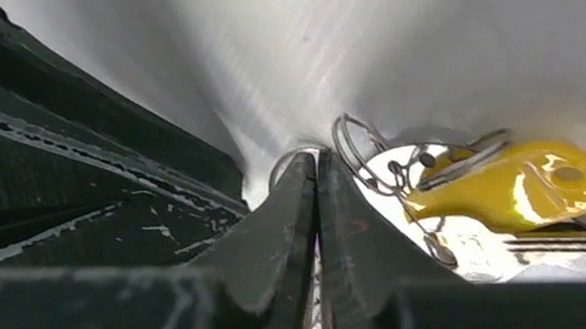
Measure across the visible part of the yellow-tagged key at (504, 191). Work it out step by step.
Actual size ≈ 1.7 cm
Edges: (495, 157), (516, 232)
Size in the image = √((516 − 495)² + (232 − 157)²) = 78 px
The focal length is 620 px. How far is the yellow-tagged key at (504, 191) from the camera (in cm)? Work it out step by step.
Depth = focal length × actual size / size in the image = 620 × 1.7 / 78 = 13.5 cm
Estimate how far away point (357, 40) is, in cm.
14.3
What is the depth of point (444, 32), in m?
0.130
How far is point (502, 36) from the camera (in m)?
0.124
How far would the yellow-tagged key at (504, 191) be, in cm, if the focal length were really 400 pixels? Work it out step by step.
Depth = focal length × actual size / size in the image = 400 × 1.7 / 78 = 8.7 cm
